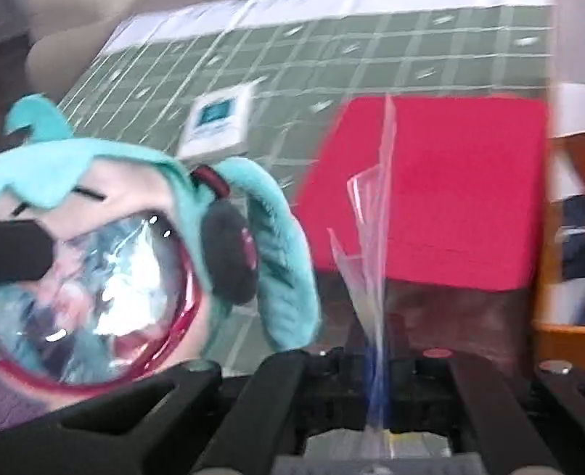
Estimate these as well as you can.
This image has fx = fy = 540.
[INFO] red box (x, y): column 439, row 195
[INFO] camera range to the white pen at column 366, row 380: can't see any white pen
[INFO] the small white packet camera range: 0.518 m
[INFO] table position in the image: column 461, row 50
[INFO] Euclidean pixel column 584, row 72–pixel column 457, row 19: 0.181 m
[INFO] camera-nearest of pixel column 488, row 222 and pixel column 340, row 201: pixel column 488, row 222
